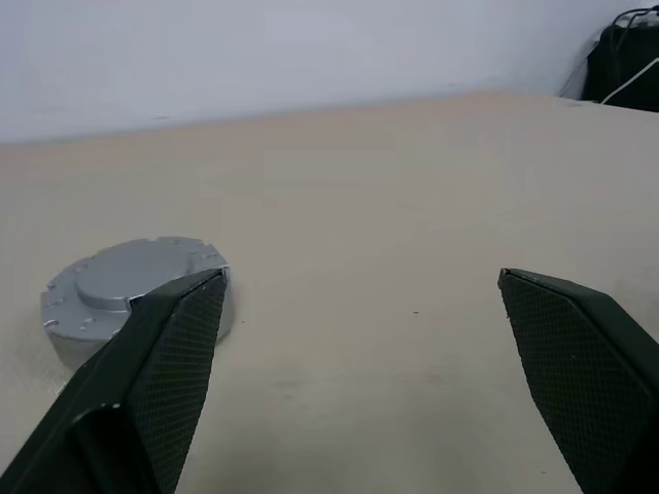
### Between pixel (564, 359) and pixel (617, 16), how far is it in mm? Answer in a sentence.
The Euclidean distance from pixel (617, 16) to pixel (564, 359) measures 1129 mm.

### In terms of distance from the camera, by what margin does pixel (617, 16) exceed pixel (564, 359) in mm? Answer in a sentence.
Compared with pixel (564, 359), pixel (617, 16) is farther from the lens by 805 mm.

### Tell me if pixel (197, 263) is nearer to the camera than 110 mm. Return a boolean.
False

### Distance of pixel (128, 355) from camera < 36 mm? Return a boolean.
False

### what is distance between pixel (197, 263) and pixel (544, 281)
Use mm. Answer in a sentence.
The distance of pixel (197, 263) from pixel (544, 281) is about 164 mm.

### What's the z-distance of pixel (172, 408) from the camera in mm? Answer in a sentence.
Pixel (172, 408) sits 69 mm from the camera.

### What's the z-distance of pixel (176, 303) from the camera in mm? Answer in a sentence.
The distance from the camera to pixel (176, 303) is 74 mm.

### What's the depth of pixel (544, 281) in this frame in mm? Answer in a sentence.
The camera's distance to pixel (544, 281) comes out to 86 mm.

